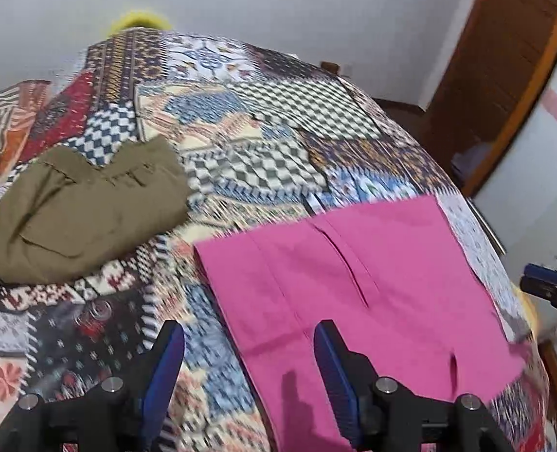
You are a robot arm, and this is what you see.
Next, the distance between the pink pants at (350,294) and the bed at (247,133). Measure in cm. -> About 27.8 cm, straight-line.
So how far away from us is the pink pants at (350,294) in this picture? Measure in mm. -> I'd estimate 213 mm.
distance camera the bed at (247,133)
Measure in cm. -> Maybe 40.4 cm.
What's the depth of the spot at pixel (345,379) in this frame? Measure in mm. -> Maybe 77 mm.
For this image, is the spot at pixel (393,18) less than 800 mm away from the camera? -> No.
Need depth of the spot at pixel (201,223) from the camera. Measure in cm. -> The spot at pixel (201,223) sits about 26.1 cm away.
